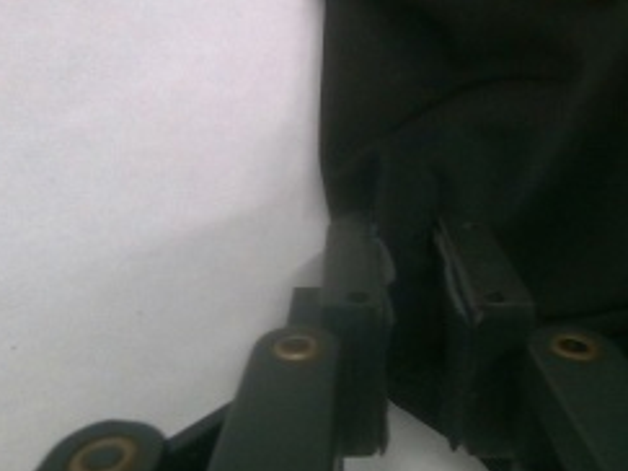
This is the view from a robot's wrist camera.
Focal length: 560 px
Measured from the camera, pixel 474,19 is 12 centimeters away.
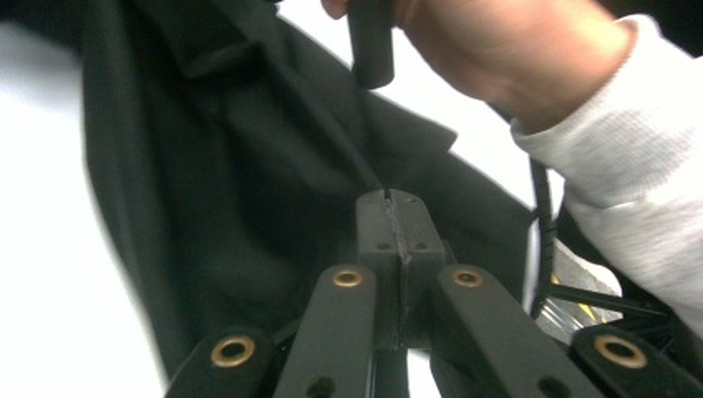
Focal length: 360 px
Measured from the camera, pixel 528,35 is 15 centimeters away.
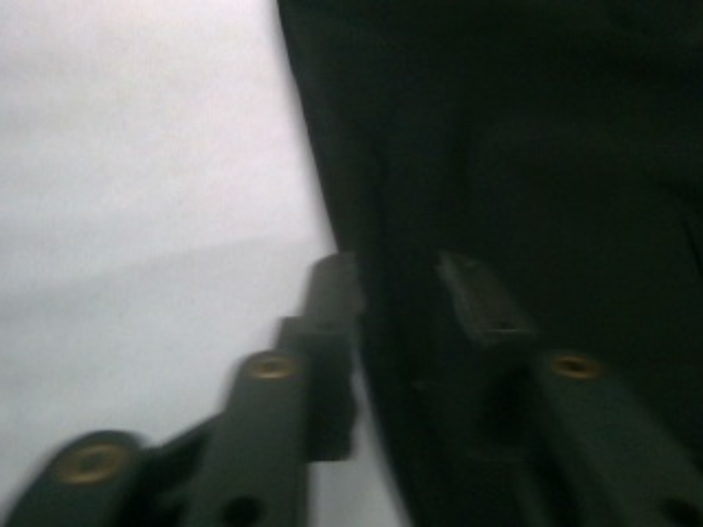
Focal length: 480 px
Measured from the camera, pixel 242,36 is 14 centimeters away.
